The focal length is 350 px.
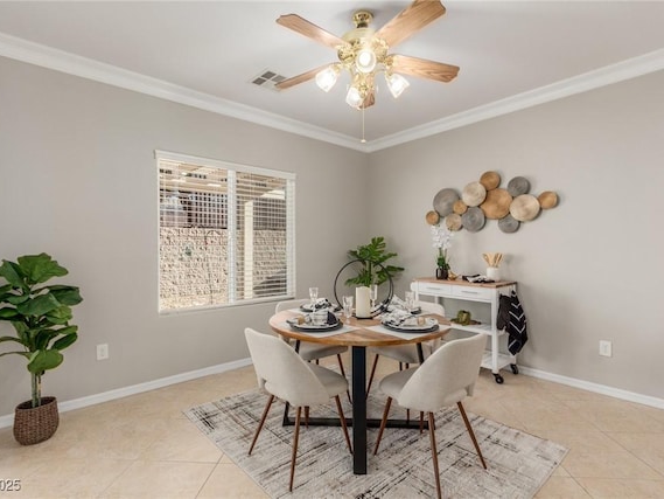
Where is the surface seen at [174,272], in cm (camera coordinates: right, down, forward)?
(-146, 22, 324)

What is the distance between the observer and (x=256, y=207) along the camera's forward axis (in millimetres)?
3814

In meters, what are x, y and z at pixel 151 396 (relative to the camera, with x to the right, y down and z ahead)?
(-1.51, 1.22, 2.91)

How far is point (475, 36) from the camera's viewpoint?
240 centimetres

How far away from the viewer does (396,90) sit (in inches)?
86.2

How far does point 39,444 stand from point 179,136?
8.28ft

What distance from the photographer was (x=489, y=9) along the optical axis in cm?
212

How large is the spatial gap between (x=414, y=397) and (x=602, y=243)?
2352 millimetres

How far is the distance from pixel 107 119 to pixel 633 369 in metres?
4.67

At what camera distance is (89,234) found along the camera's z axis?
275 centimetres

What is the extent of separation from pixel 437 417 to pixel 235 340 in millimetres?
2065

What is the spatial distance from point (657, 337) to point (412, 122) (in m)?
2.95

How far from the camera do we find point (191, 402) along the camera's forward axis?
9.22 ft

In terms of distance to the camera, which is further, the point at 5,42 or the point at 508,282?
the point at 508,282

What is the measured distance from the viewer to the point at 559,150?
10.5 ft

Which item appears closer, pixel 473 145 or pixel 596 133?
pixel 596 133

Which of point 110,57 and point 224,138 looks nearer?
point 110,57

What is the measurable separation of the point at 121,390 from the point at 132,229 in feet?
4.39

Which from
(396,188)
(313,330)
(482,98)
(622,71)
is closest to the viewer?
(313,330)

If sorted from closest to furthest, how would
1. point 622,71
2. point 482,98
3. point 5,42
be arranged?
1. point 5,42
2. point 622,71
3. point 482,98

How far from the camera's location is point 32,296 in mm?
2431

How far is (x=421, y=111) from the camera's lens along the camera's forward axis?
147 inches

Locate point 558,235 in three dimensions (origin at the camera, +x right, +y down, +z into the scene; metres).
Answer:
(2.05, -0.13, 3.22)
